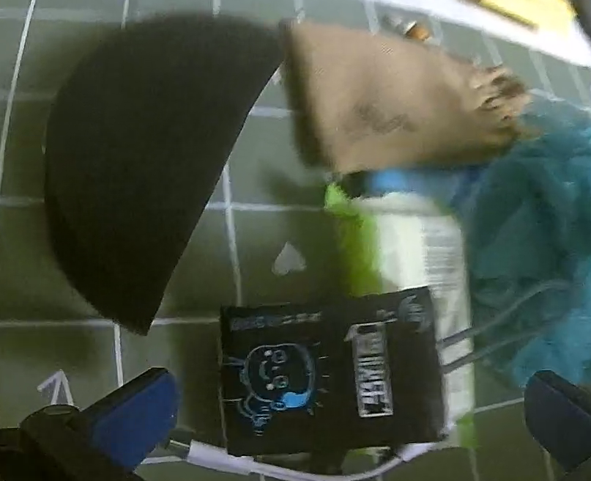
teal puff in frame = Yes
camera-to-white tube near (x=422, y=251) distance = 209 millimetres
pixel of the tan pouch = (x=387, y=105)
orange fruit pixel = No orange fruit in this image
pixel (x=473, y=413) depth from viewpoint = 229 millimetres
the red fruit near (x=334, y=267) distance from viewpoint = Red fruit not visible
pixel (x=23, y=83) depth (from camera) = 209 millimetres
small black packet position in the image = (x=335, y=369)
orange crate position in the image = Not in frame
